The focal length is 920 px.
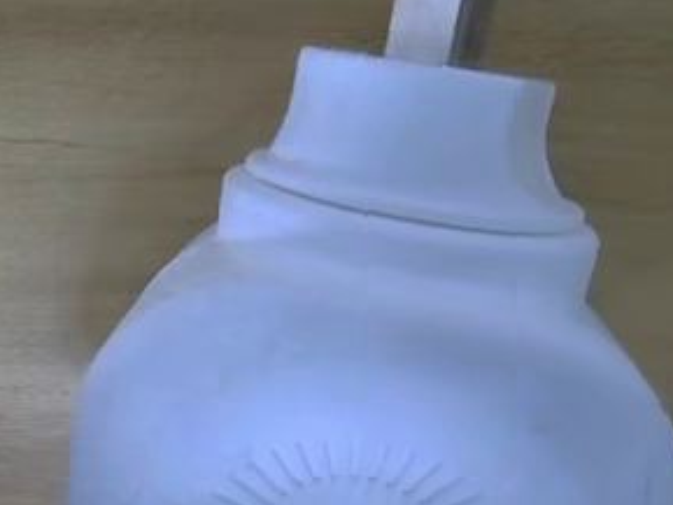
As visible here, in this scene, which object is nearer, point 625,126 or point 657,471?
point 657,471

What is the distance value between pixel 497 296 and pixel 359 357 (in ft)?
0.04

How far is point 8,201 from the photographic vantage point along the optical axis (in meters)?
0.11

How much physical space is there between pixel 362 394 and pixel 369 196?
16mm

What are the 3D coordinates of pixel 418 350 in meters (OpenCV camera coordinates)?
(0.006, 0.008, 0.073)

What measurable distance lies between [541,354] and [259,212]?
25mm

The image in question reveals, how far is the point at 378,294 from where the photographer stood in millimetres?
74

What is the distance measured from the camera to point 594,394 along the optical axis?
7.6 centimetres

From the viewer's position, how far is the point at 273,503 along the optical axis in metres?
0.08

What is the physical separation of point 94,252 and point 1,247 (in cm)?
1.2

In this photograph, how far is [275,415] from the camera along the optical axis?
0.08 m

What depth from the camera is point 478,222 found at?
0.07 meters

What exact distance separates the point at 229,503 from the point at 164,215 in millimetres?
42

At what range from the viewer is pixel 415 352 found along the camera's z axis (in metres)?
0.07

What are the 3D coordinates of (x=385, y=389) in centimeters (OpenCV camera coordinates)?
(0.4, 1.1, 7.5)

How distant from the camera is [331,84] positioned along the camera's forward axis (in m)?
0.08

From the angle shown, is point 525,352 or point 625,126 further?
point 625,126

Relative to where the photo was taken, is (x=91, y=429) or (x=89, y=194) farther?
(x=89, y=194)

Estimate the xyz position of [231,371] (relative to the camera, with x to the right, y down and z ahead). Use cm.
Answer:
(-0.9, 1.0, 7.6)

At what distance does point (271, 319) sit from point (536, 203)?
23 millimetres

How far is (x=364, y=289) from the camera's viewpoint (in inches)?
2.91
